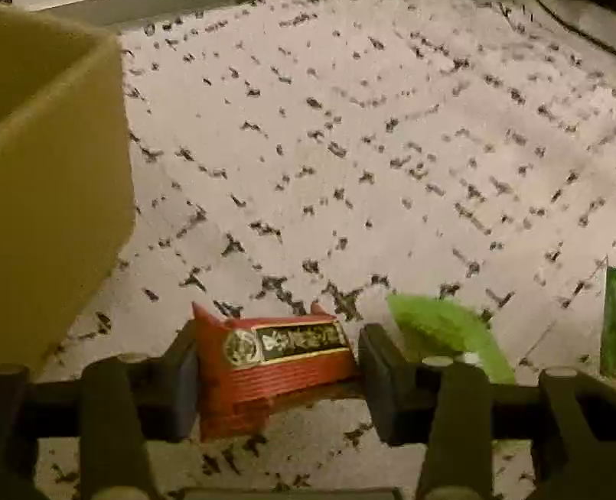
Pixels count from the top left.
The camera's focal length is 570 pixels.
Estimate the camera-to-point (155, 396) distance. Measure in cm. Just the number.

9.8

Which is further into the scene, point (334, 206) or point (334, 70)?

point (334, 70)

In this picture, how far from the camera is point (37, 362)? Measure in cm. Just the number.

15.8

